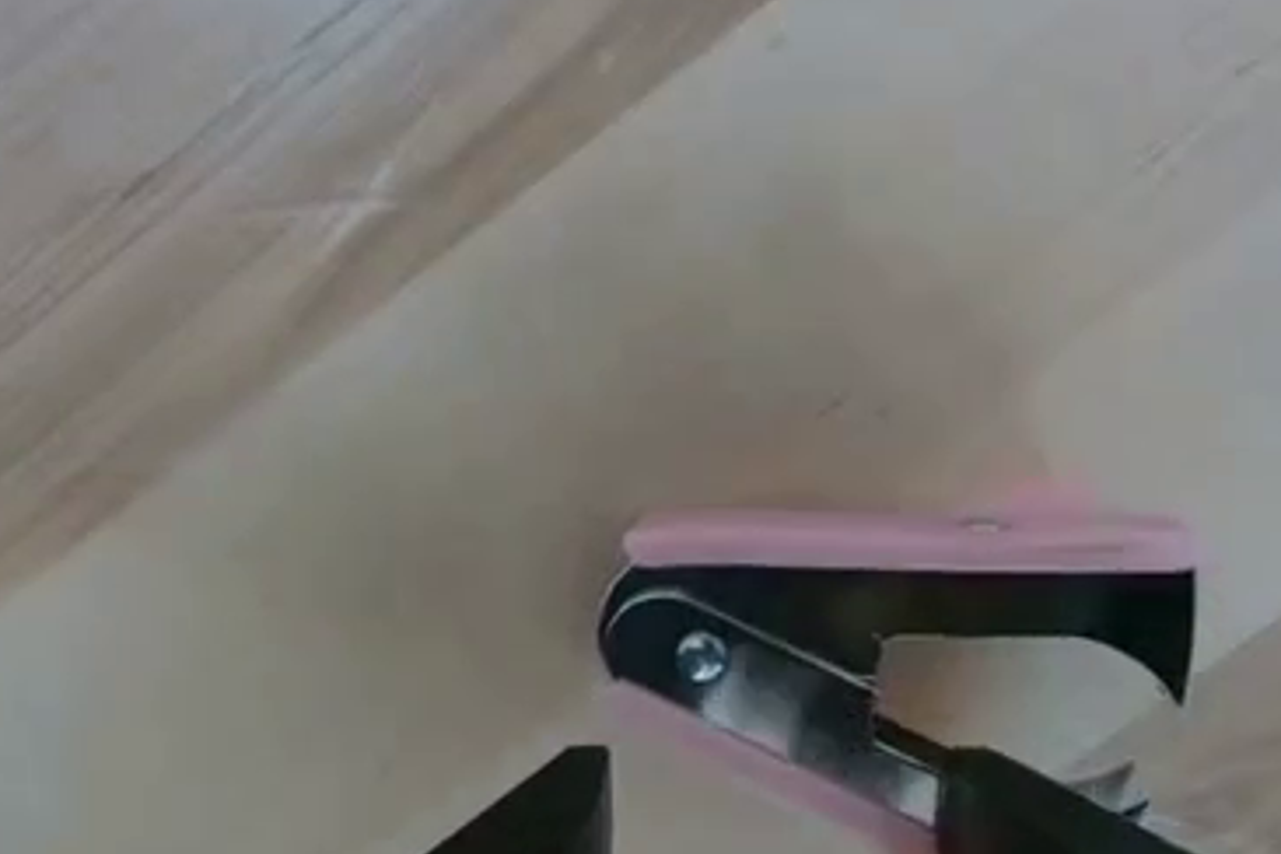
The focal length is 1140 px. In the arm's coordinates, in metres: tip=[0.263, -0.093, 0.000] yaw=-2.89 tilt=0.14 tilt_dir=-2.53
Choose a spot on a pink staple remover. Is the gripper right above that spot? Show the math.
Pink staple remover: pixel (764, 596)
Spot straight below the gripper: (783, 774)
Error right in the image: about -0.002 m
Error up in the image: about 0.018 m
Image right, in the arm's axes = (cos(yaw), sin(yaw)) = (cos(-2.89), sin(-2.89)) = (-0.969, -0.249)
Image up, in the arm's axes = (-sin(yaw), cos(yaw)) = (0.249, -0.969)
Move = error right * image right + error up * image up = -0.002 * (-0.969, -0.249) + 0.018 * (0.249, -0.969) = (0.006, -0.017) m
Goal = tip + move = (0.263, -0.093) + (0.006, -0.017) = (0.269, -0.110) m
Length of the move = sqrt(0.006^2 + (-0.017)^2) = 0.018 m
Lined up (within 0.02 m)? 0.018 < 0.02, so yes
